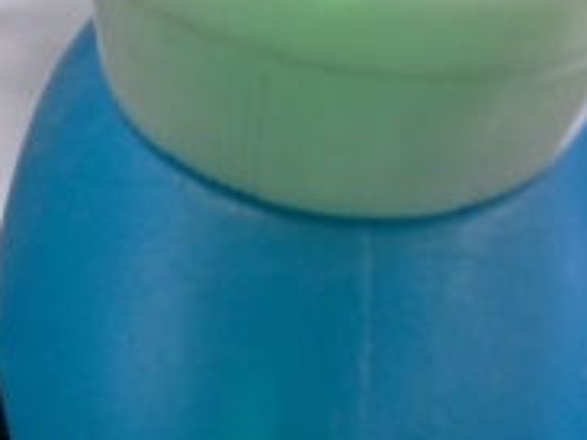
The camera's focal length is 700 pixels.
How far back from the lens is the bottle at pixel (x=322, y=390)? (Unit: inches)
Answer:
Maybe 2.4 inches.
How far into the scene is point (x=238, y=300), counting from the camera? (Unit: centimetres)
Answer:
Roughly 6.1 centimetres.
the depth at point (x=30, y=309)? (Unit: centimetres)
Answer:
It's about 6.9 centimetres away.
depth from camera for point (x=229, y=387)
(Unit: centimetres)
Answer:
Roughly 6.0 centimetres.
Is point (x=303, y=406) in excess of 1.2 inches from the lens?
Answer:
yes
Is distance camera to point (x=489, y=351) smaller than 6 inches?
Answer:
yes
